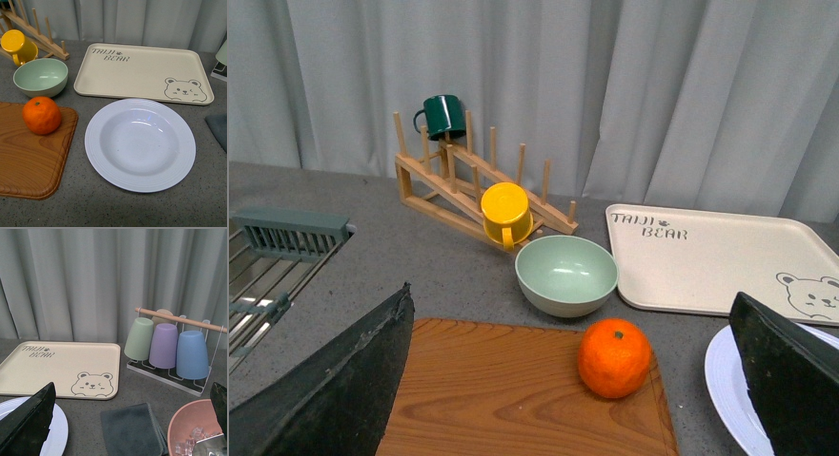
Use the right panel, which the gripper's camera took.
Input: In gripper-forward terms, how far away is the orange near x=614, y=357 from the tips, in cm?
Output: 17.4 cm
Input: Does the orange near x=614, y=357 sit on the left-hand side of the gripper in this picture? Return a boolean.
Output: False
